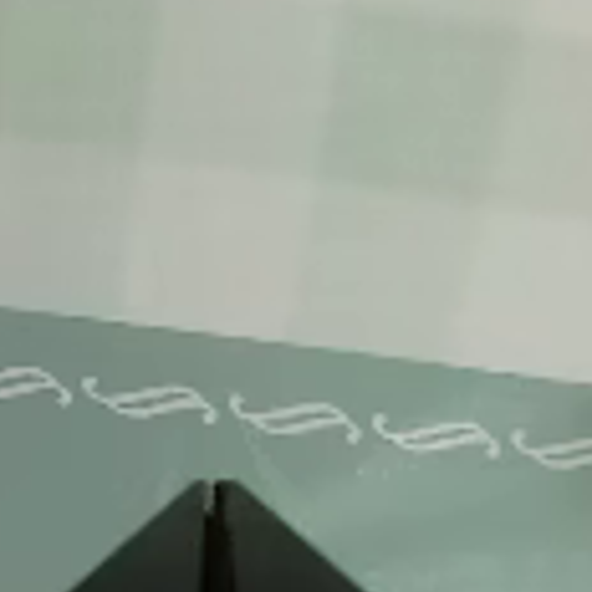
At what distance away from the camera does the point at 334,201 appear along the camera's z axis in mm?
275

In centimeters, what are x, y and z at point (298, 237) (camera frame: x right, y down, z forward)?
(0.1, -1.4, 27.7)

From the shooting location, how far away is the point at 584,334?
0.29 meters

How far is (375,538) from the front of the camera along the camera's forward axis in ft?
1.01

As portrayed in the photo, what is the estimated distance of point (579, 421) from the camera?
0.994 feet

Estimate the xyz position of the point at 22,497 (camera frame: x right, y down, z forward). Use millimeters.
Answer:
(-70, 52, 294)

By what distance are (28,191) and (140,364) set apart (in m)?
0.05

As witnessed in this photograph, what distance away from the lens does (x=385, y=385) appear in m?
0.29

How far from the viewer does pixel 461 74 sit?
267 millimetres

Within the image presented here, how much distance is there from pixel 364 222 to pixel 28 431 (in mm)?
98

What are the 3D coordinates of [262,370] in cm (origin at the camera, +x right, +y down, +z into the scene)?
(-0.8, 1.8, 28.8)

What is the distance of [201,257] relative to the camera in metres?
0.28

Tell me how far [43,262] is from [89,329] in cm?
2.0

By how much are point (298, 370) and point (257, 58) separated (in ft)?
0.25

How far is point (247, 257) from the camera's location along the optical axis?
277 mm

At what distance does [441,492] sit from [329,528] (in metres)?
0.03

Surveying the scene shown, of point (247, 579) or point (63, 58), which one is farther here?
point (63, 58)

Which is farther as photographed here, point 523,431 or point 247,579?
point 523,431

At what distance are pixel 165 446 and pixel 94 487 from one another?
2.2cm

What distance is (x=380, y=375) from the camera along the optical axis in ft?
0.96
